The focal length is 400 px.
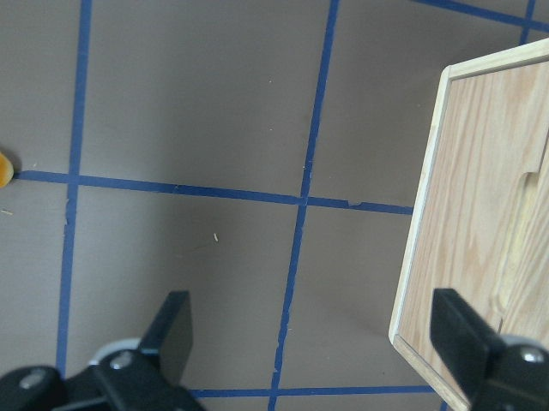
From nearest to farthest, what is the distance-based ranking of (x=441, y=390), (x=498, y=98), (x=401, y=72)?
(x=498, y=98) < (x=441, y=390) < (x=401, y=72)

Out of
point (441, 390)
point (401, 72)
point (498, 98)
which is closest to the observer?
point (498, 98)

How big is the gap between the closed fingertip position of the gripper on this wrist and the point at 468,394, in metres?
0.064

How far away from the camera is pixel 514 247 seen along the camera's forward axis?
337 mm

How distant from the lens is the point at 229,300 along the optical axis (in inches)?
18.11

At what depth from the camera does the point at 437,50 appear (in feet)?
1.497

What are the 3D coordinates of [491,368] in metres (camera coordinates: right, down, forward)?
(0.055, 0.043, 0.105)

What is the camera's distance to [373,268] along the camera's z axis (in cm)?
49.1

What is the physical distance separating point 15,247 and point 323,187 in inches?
12.90

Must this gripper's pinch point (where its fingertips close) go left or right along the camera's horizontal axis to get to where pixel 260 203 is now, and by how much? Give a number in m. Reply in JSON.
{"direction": "left", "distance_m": 0.035}

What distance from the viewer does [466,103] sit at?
1.374 feet

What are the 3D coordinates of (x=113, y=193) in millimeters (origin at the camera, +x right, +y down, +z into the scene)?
(-173, -11, 413)

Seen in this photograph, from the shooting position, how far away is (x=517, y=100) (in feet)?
1.154

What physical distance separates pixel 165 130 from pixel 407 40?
0.283 m

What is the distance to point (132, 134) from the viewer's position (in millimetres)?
407

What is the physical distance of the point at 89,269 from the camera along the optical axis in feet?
1.383

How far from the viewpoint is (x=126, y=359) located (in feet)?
0.326

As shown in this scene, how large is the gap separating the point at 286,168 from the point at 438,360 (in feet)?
0.844

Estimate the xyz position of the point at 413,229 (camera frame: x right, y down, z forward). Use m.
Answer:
(0.158, 0.031, 0.483)

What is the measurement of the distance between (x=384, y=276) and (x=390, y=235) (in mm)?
53

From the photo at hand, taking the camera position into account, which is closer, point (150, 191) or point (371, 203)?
point (150, 191)

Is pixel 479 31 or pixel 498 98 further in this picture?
pixel 479 31

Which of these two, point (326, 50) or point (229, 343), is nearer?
point (326, 50)

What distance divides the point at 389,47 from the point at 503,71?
0.406ft

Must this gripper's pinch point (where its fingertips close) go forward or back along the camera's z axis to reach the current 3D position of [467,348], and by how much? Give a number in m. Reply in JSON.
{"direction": "back", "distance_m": 0.043}

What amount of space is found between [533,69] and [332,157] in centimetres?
20.4

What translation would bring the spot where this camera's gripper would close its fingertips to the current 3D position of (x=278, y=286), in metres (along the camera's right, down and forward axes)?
(-0.015, 0.058, 0.310)
